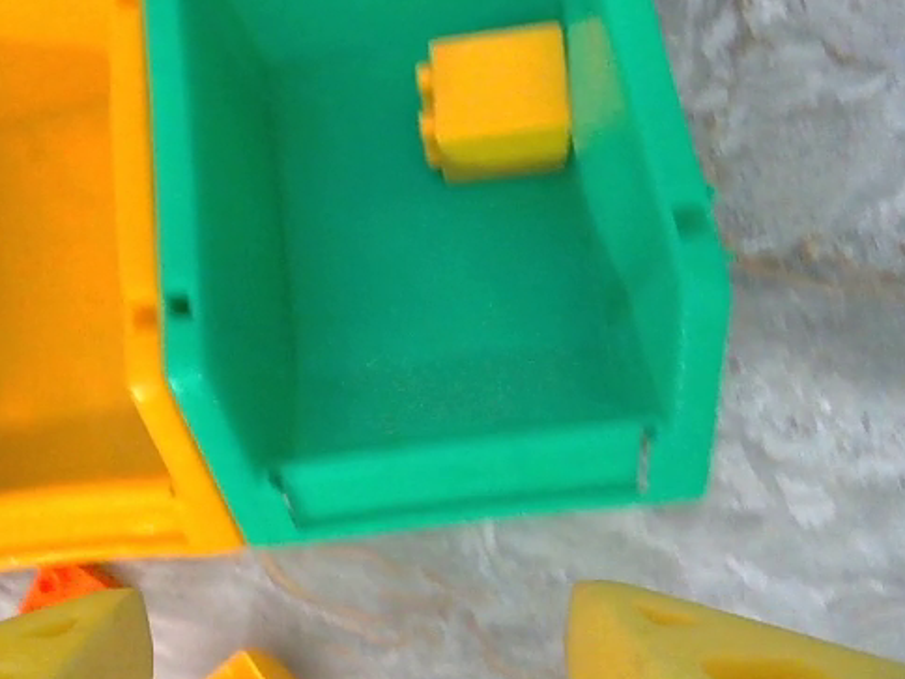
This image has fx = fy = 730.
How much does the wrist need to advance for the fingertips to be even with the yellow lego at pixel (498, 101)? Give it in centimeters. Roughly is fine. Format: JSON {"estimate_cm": 15}
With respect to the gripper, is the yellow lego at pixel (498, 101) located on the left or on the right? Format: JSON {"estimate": "right"}
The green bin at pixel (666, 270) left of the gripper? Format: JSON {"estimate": false}
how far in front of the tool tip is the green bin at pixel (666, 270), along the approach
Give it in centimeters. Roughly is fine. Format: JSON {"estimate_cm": 8}
